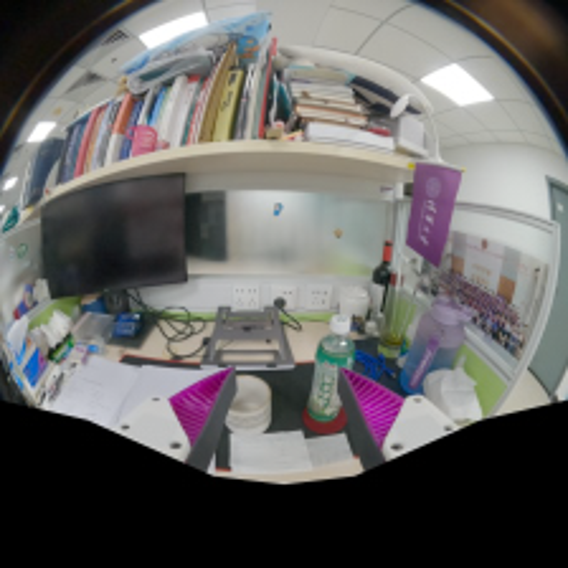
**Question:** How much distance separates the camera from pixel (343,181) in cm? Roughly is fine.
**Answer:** 60 cm

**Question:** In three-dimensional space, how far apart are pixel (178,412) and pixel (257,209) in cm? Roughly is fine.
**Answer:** 61 cm

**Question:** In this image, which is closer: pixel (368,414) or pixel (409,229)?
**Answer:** pixel (368,414)

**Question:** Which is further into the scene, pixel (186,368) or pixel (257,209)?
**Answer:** pixel (257,209)

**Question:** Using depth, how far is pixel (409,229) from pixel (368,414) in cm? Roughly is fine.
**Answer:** 46 cm

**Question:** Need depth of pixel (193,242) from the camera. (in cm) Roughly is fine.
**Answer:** 64 cm

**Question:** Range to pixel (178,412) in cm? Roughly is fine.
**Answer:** 9 cm

